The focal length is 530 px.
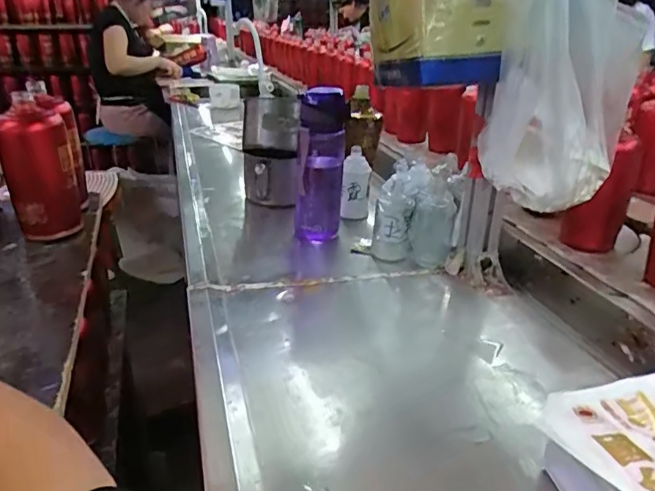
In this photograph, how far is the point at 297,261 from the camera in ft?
2.417

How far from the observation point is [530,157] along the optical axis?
1.790 feet

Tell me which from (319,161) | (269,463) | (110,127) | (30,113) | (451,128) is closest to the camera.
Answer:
(269,463)

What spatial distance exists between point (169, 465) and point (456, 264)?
30.19 inches

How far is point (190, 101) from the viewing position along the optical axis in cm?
161.5

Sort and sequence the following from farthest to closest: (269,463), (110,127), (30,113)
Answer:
(110,127)
(30,113)
(269,463)

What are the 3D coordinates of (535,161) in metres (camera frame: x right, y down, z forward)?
(0.212, -0.086, 0.540)

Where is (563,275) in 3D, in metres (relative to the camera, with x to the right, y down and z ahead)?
(0.299, 0.038, 0.668)

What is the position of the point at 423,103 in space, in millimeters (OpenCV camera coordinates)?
(217, -322, 1201)

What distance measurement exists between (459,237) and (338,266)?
17.7 centimetres

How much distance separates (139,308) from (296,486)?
1.307 meters

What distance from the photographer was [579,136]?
49.5 centimetres

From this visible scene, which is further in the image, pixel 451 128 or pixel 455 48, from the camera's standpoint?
pixel 451 128

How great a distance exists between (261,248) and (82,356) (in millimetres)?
295

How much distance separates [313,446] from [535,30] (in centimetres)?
43.9

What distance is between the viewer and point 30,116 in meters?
0.654

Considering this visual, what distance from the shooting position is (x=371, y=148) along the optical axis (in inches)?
37.72

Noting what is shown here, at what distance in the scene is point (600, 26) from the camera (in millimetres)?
502

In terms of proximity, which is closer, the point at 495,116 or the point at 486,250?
the point at 495,116

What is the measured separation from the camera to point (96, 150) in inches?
89.04

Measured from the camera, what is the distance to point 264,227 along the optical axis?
86.3 centimetres

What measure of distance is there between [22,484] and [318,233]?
588mm

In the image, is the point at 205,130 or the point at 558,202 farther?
the point at 205,130
